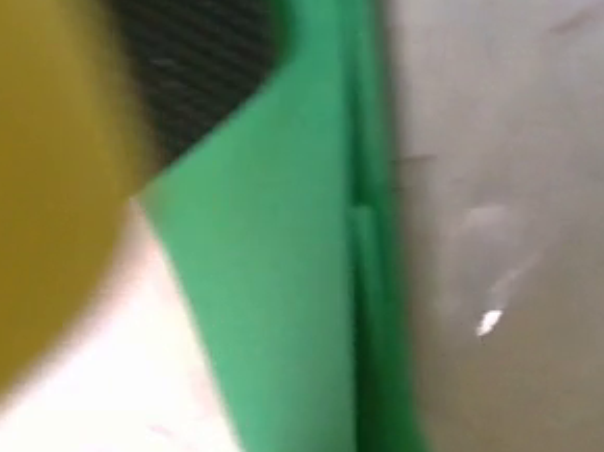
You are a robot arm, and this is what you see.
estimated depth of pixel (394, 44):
7 cm.
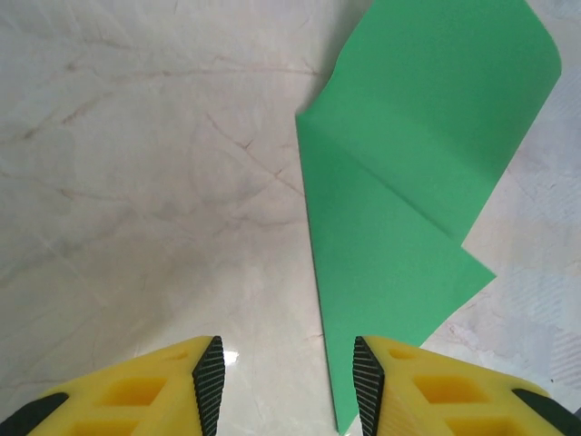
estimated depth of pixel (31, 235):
8 cm.
